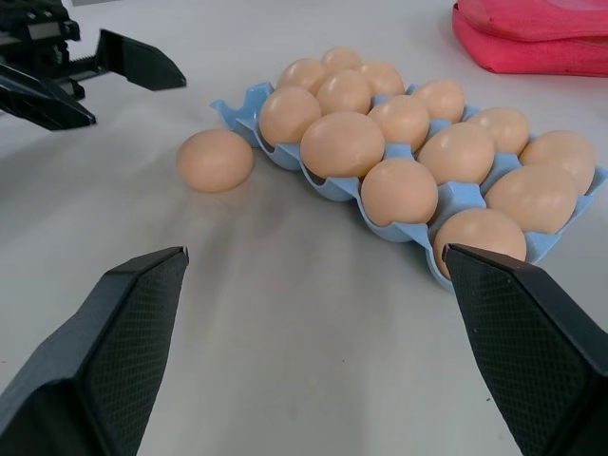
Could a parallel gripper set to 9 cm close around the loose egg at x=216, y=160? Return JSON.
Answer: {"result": true}
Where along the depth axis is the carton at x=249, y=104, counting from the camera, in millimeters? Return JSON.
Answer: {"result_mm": 308}
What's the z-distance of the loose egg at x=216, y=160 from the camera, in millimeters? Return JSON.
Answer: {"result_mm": 242}
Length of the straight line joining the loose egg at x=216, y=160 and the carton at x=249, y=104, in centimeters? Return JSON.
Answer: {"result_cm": 8.9}
